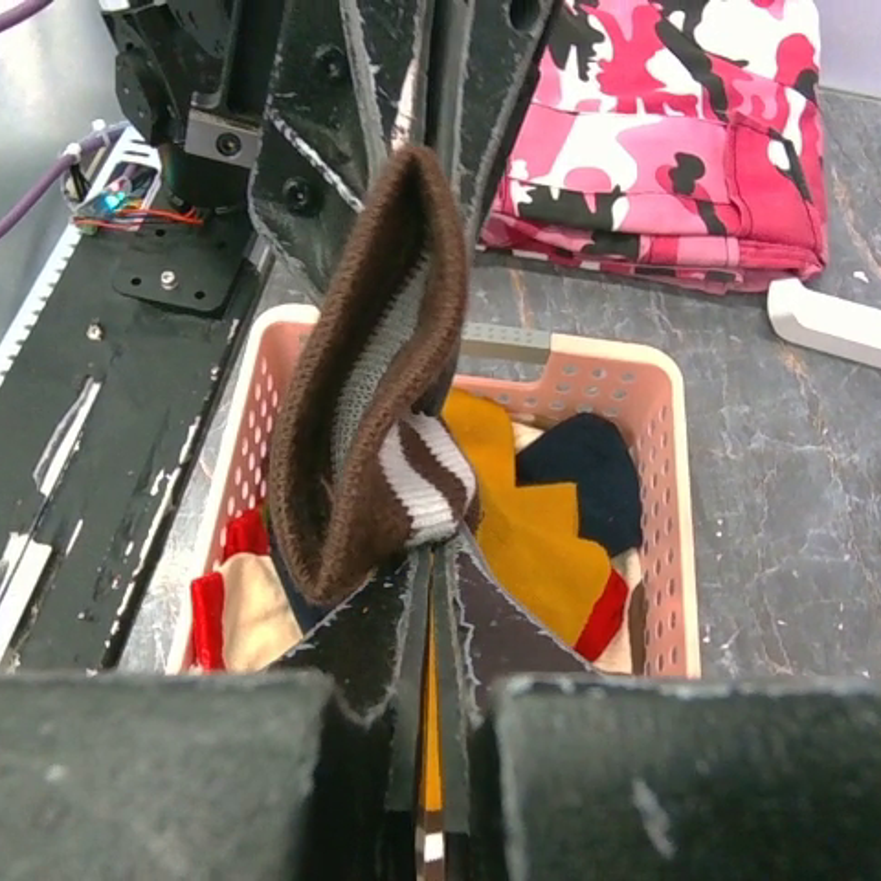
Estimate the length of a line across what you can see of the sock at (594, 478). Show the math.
Physical size ~ 6.5 cm
Edge pixels: (542, 435), (642, 517)
Apparent size = sqrt((642 - 542)**2 + (517 - 435)**2) = 129 px
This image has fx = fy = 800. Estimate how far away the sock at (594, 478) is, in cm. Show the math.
Distance = focal length * physical size / apparent size = 800 * 6.5 / 129 = 40.3 cm
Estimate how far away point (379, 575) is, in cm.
11.3
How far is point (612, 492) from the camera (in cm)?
40.3
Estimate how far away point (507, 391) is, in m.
0.419
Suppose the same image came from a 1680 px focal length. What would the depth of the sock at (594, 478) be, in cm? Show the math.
Distance = focal length * physical size / apparent size = 1680 * 6.5 / 129 = 84.7 cm
